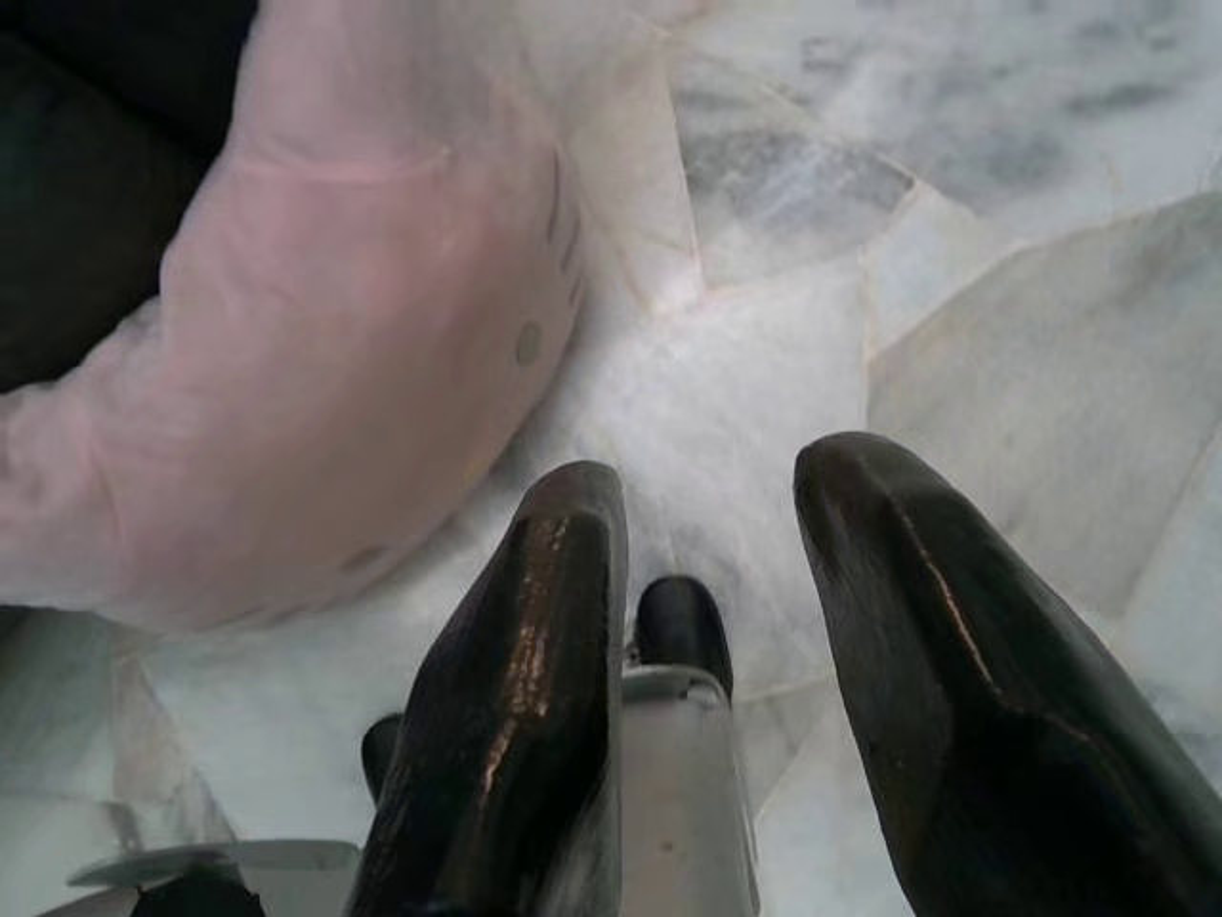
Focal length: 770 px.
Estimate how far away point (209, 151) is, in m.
0.423
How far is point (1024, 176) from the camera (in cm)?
64.3
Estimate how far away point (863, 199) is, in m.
0.657
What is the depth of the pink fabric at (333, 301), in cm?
45.3
